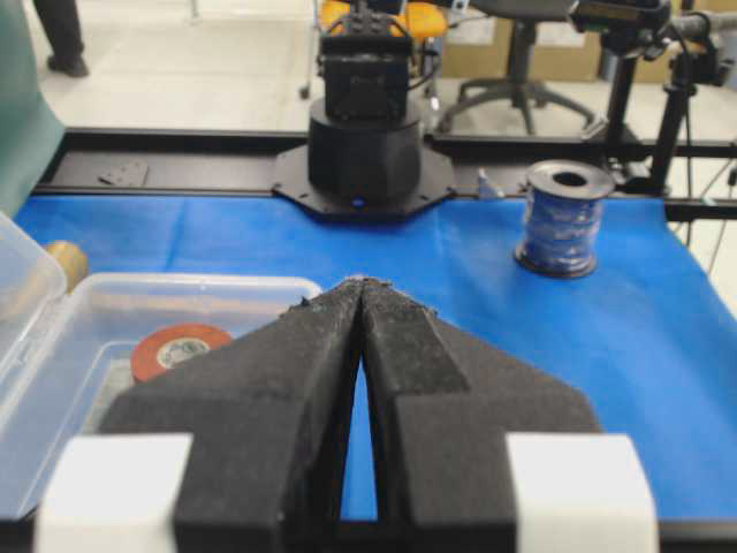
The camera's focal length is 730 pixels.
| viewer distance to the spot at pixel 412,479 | 8.5 cm. |
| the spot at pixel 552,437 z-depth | 8.5 cm. |
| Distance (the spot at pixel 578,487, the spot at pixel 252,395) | 4.1 cm. |
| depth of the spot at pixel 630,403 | 57.0 cm. |
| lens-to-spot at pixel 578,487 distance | 7.7 cm. |
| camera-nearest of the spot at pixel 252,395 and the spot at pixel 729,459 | The spot at pixel 252,395. |
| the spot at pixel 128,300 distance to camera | 55.0 cm. |
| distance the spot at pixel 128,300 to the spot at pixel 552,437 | 50.4 cm. |
